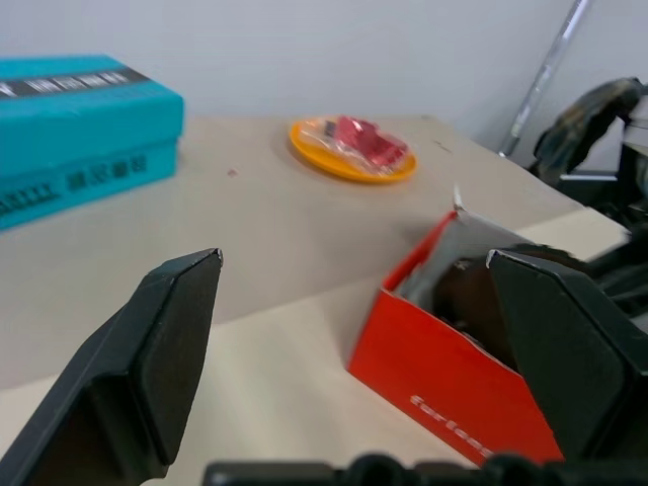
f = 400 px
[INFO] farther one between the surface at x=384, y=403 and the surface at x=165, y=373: surface at x=384, y=403
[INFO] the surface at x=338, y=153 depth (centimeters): 53
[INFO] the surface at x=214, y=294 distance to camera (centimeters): 10
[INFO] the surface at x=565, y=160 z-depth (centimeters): 106
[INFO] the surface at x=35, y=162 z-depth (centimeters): 30
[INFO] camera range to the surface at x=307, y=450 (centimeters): 24
